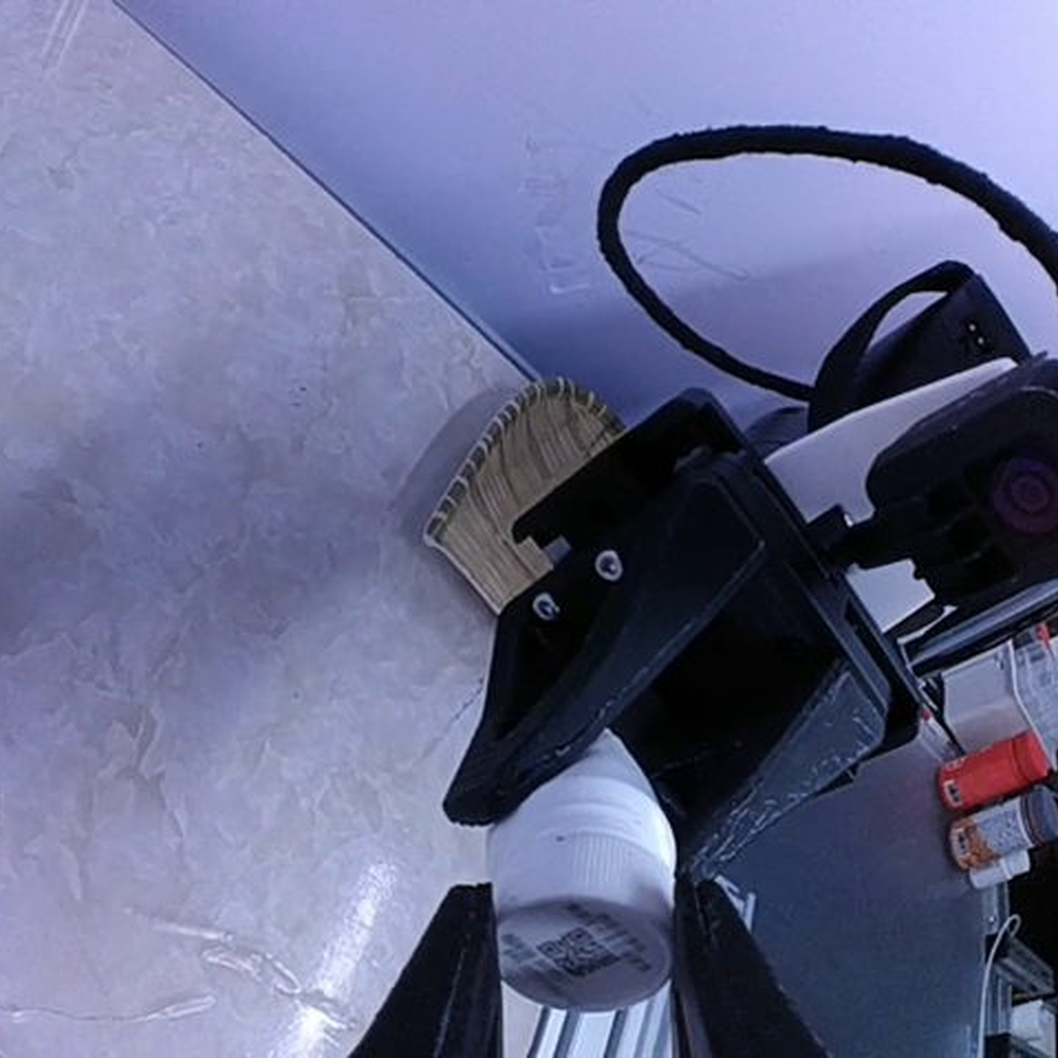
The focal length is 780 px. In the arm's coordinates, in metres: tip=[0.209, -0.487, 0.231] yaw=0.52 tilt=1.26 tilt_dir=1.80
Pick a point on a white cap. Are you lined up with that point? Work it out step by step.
White cap: pixel (583, 860)
Going straight down, the gripper lands at: (583, 915)
Offset right in the picture: about -0.003 m
Offset up in the picture: about 0.006 m
Picture right, in the arm's axes = (cos(yaw), sin(yaw)) = (cos(0.52), sin(0.52)) = (0.868, 0.497)
Picture up, in the arm's axes = (-sin(yaw), cos(yaw)) = (-0.497, 0.868)
Move = offset right * picture right + offset up * picture up = -0.003 * (0.868, 0.497) + 0.006 * (-0.497, 0.868) = (-0.006, 0.004) m
New position = tip + move = (0.209, -0.487) + (-0.006, 0.004) = (0.203, -0.483) m
Distance to move = sqrt((-0.006)^2 + 0.004^2) = 0.007 m
Lined up (within 0.02 m)? 0.007 < 0.02, so yes
